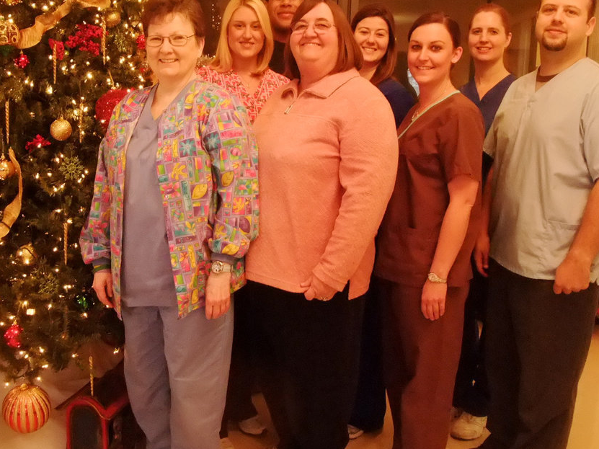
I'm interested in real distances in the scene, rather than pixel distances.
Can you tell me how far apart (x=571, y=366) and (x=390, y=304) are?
1.91ft

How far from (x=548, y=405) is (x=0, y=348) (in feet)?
6.08

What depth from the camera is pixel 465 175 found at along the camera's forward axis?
167 centimetres

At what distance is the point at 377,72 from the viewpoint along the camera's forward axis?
2.17 m

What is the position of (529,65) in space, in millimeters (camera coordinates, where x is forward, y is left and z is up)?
(3844, -1580, 1105)

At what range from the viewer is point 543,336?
182 centimetres

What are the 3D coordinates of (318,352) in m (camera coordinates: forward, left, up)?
(1.72, -0.06, -0.39)

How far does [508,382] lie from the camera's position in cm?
202

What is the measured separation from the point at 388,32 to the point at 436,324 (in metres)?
1.11

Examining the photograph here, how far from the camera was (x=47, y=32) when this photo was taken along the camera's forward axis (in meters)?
1.92

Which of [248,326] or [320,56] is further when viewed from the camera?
[248,326]

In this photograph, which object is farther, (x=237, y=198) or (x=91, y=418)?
(x=91, y=418)

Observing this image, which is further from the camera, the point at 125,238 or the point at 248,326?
the point at 248,326

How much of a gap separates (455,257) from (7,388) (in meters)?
1.74

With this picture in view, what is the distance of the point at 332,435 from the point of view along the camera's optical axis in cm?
180

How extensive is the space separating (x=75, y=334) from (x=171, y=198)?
0.77 m

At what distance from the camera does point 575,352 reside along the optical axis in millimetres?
1818

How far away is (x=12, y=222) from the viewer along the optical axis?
1.84m

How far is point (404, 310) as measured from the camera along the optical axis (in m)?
1.83

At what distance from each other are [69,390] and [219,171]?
1.28m

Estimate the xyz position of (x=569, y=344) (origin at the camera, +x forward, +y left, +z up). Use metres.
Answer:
(1.82, -0.85, -0.38)
